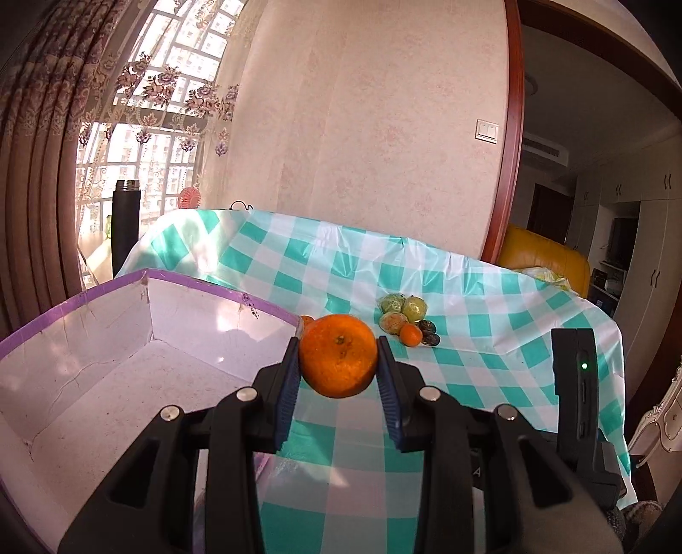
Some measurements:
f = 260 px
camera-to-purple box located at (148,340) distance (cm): 31
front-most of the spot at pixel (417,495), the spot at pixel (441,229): spot at pixel (417,495)
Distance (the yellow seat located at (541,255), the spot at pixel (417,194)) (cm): 97
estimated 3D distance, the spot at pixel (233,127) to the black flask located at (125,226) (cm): 86
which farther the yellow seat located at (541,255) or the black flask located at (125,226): yellow seat
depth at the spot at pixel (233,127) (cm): 98
